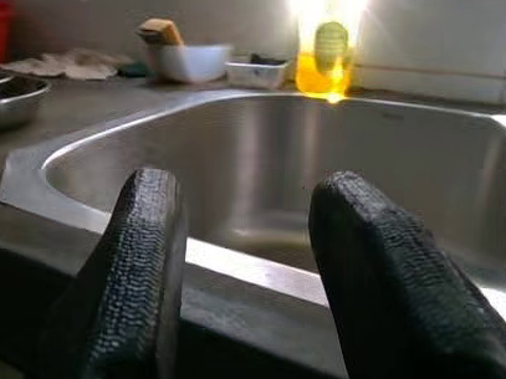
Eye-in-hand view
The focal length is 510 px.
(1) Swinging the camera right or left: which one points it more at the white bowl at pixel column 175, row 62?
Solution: Left
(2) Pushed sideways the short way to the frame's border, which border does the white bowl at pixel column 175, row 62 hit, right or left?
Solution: Left
